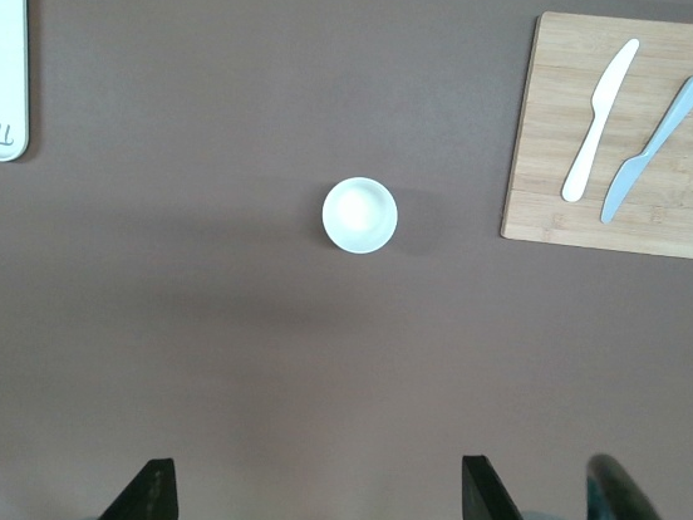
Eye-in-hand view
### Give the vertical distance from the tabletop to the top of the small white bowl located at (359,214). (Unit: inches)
about 2.9 in

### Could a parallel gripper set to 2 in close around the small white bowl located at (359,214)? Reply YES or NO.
NO

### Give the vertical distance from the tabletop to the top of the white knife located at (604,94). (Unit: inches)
about 0.7 in

